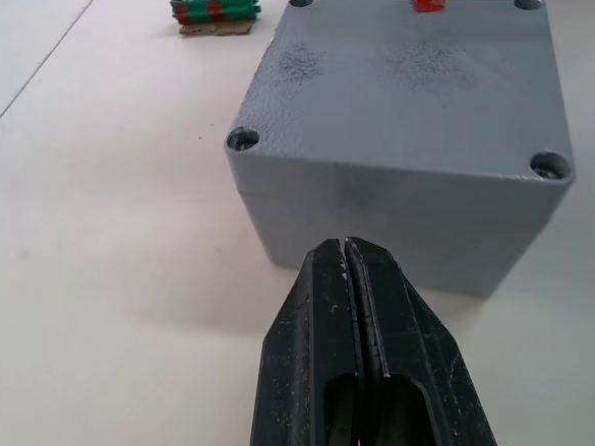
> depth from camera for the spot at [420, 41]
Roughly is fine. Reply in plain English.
Looking through the camera, the spot at [420, 41] is about 10 centimetres away.
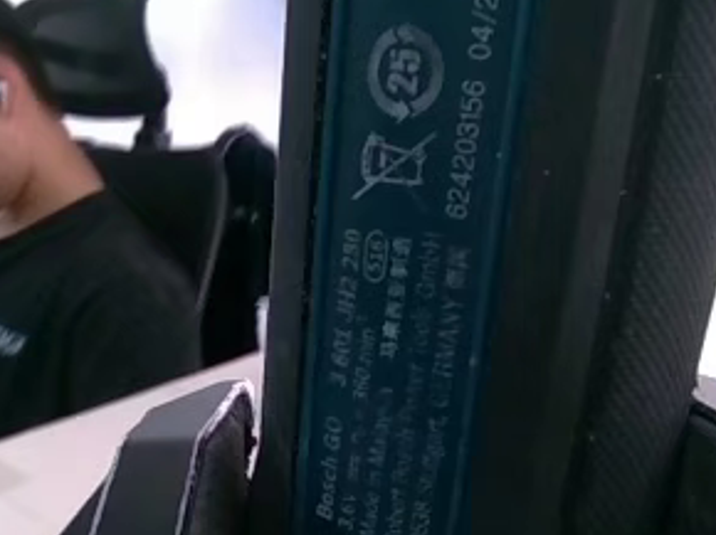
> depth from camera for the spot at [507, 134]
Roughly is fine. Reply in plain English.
Looking through the camera, the spot at [507, 134] is about 6 centimetres away.
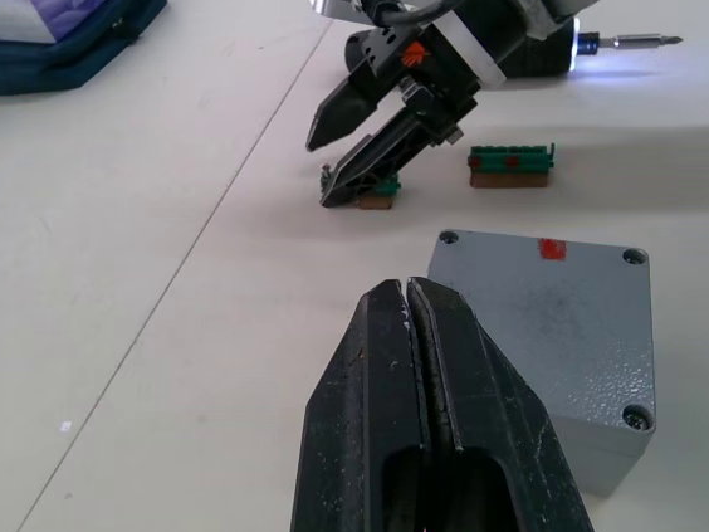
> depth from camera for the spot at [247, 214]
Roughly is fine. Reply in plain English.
Looking through the camera, the spot at [247, 214] is about 33 centimetres away.
